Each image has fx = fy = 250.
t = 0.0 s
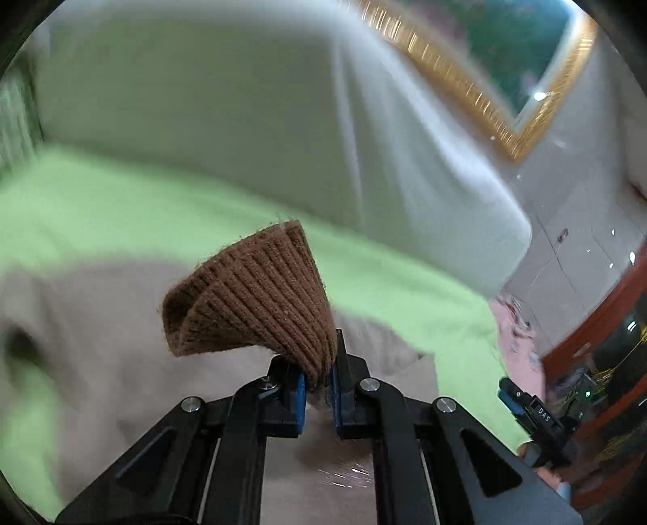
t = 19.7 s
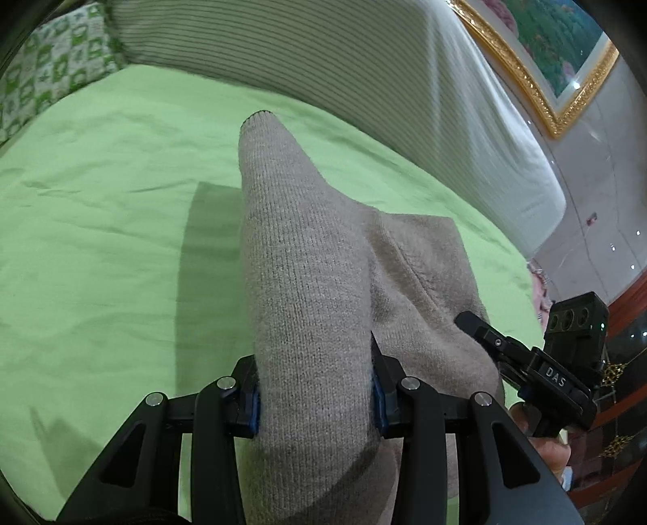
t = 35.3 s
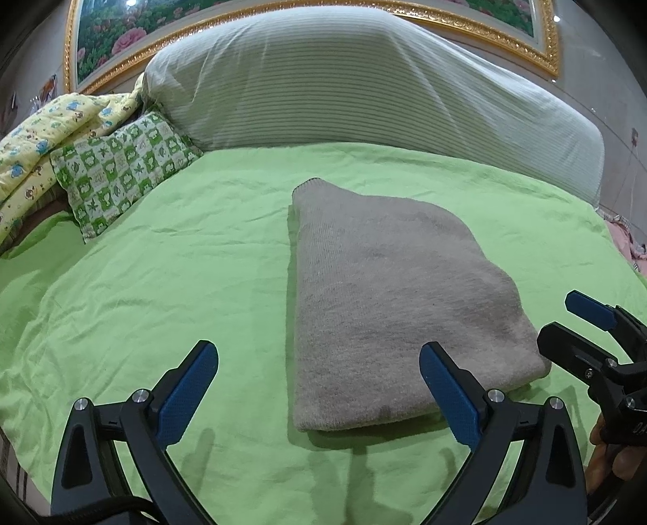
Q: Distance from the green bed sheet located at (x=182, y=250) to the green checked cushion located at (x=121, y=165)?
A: approximately 35.9cm
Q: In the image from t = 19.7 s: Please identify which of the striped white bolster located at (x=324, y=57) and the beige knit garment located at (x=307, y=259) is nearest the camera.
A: the beige knit garment
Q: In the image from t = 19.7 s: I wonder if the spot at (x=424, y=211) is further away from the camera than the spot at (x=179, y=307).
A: yes
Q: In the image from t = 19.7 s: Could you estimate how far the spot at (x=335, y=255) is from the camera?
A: approximately 10.8cm
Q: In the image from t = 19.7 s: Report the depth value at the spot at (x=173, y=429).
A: approximately 6.1cm
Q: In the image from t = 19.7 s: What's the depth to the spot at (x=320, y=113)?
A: approximately 36.7cm
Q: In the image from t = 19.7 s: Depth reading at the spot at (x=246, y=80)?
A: approximately 33.6cm
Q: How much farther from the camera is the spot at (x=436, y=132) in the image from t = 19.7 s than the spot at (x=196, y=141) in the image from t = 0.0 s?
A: 11.8cm
